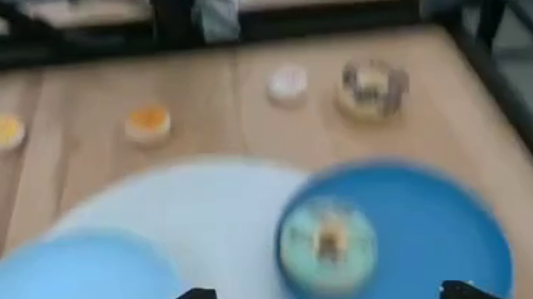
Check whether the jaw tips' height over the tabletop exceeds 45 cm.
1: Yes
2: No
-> 2
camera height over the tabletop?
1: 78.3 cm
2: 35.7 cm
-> 2
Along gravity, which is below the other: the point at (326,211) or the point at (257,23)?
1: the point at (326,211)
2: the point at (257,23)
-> 2
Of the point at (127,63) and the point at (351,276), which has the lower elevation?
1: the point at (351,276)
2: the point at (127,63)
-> 2
